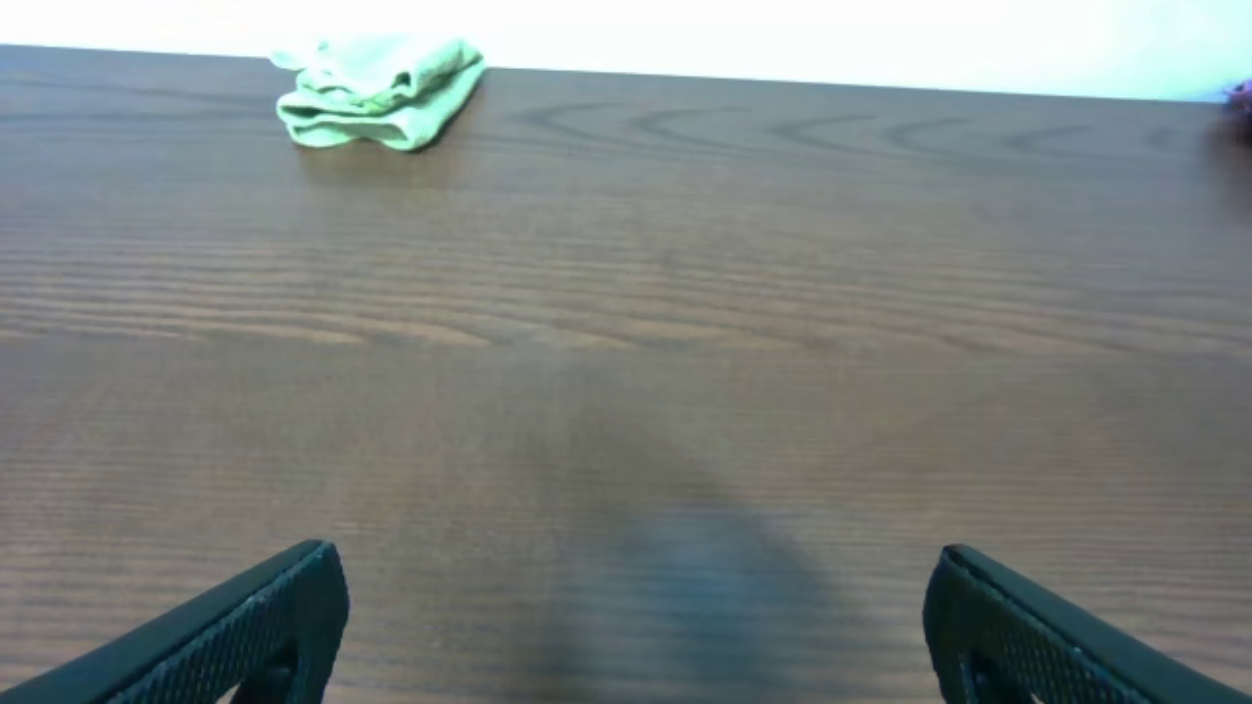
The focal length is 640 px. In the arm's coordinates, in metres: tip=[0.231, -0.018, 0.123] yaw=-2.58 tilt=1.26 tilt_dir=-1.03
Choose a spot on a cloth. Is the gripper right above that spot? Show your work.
Cloth: at (382, 92)
Going straight down, the gripper lands: below the picture
Error right in the picture ≈ -0.163 m
Error up in the picture ≈ 0.385 m
Picture right, in the arm's axes = (cos(yaw), sin(yaw)) = (cos(-2.58), sin(-2.58)) = (-0.846, -0.533)
Picture up, in the arm's axes = (-sin(yaw), cos(yaw)) = (0.533, -0.846)
Move = error right × picture right + error up × picture up = -0.163 × (-0.846, -0.533) + 0.385 × (0.533, -0.846) = (0.343, -0.239) m
New position = tip + move = (0.231, -0.018) + (0.343, -0.239) = (0.574, -0.257) m
Length of the move = √(0.343² + (-0.239)²) = 0.418 m
Lined up (within 0.02 m)? 0.418 ≥ 0.02, so no
